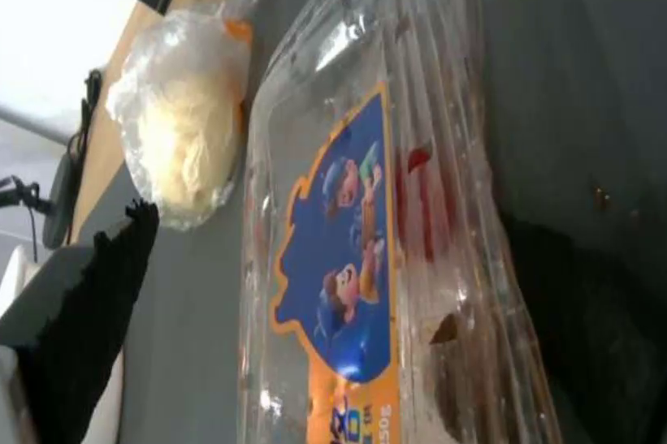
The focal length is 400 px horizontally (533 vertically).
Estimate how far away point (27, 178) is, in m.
0.918
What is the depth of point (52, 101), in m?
0.840
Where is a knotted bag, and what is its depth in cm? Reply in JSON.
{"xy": [178, 144], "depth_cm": 24.7}
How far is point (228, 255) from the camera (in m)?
0.247
